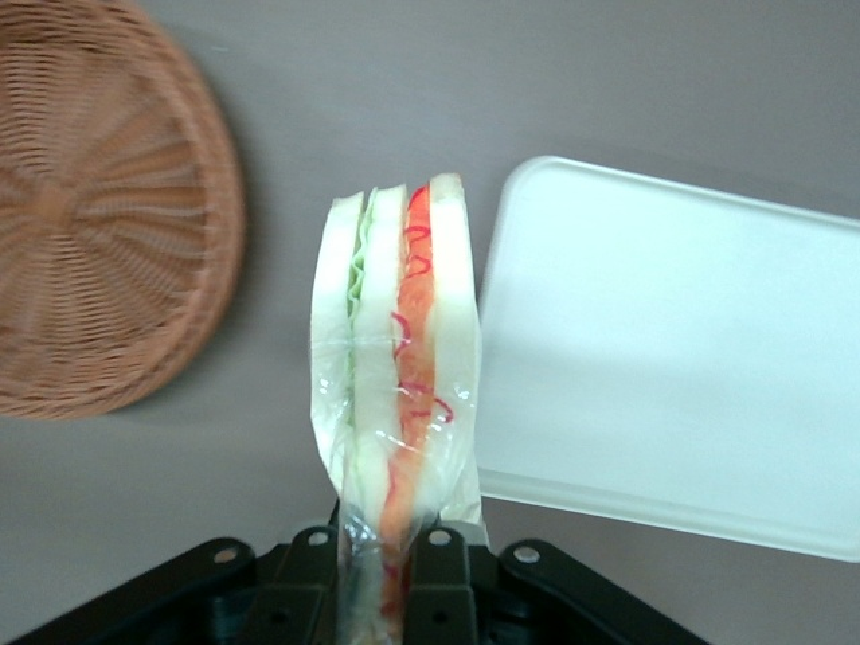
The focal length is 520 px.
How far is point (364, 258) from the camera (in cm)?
14.5
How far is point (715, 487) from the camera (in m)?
0.42
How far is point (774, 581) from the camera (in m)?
0.44
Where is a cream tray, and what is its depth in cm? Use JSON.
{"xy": [671, 356], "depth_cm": 40.3}
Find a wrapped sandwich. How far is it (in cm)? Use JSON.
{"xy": [397, 363], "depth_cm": 13.2}
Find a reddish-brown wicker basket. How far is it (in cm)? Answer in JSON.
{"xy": [93, 214], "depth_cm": 37.1}
